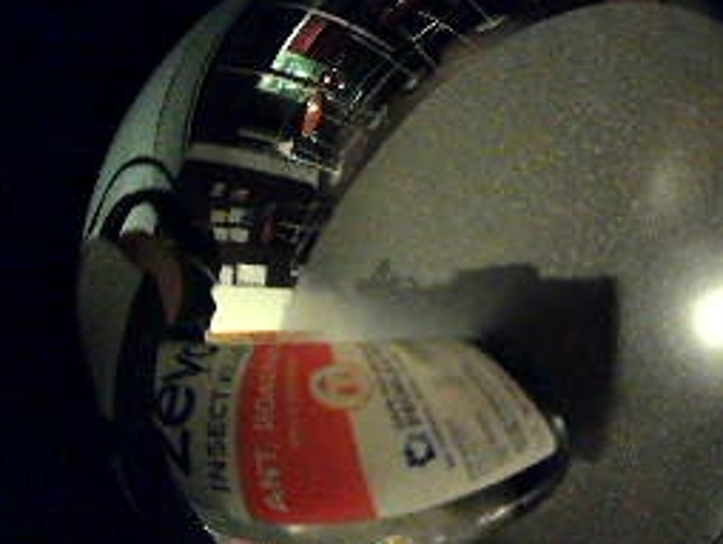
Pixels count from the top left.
**Question:** Who is nearer to the camera, the surface at <465, 274> or the surface at <411, 217>?
**Answer:** The surface at <465, 274>.

**Question:** Estimate the camera's range to the surface at <502, 220>.
**Answer:** 0.102 metres.

**Question:** what is distance of the surface at <587, 146> to the camera
**Answer:** 0.060 metres.

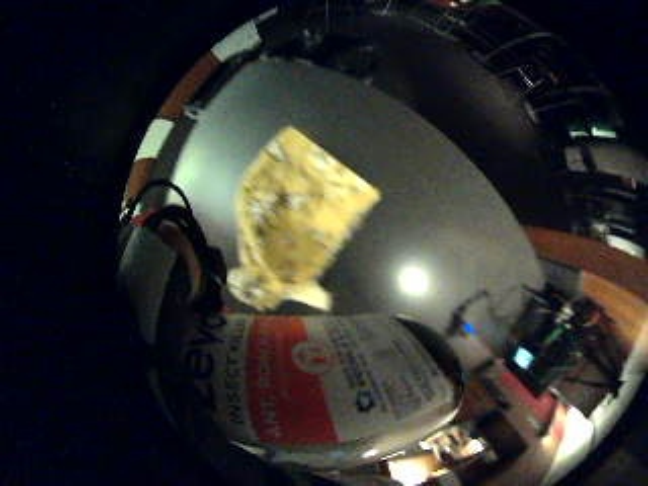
**Question:** Who is nearer to the camera, the surface at <256, 169> or the surface at <397, 146>?
**Answer:** The surface at <256, 169>.

**Question:** Estimate the camera's range to the surface at <335, 302>.
**Answer:** 0.362 metres.

**Question:** what is distance of the surface at <337, 296> to the camera
**Answer:** 0.359 metres.

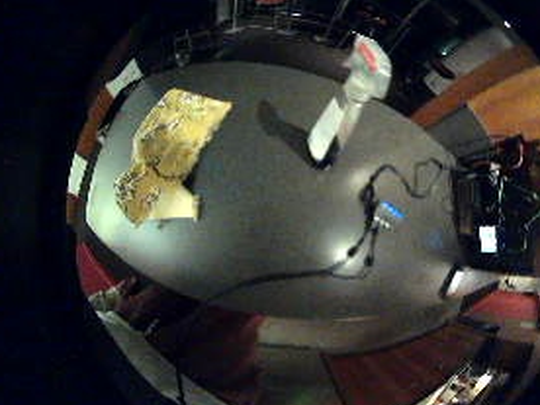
**Question:** Estimate the camera's range to the surface at <368, 253>.
**Answer:** 0.278 metres.

**Question:** what is distance of the surface at <255, 261> to the camera
**Answer:** 0.288 metres.

